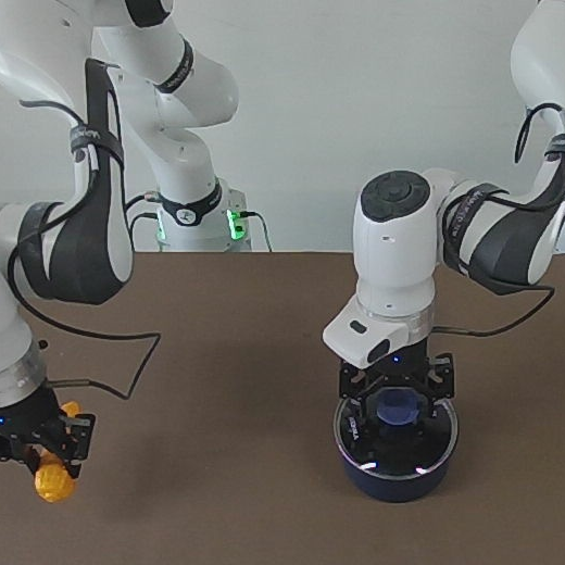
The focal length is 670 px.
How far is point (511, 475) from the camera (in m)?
0.975
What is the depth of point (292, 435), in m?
1.012
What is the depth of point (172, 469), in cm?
97.1
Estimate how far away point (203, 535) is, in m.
0.915
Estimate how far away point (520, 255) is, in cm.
66.4
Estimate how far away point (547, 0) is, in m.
0.737
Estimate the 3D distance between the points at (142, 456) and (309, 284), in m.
0.420
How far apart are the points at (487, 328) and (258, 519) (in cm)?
49.8
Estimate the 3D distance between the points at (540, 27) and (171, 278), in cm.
75.6
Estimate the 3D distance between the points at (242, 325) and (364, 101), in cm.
84.2
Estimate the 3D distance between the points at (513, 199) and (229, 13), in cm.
114.6
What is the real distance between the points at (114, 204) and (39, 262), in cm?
9.4
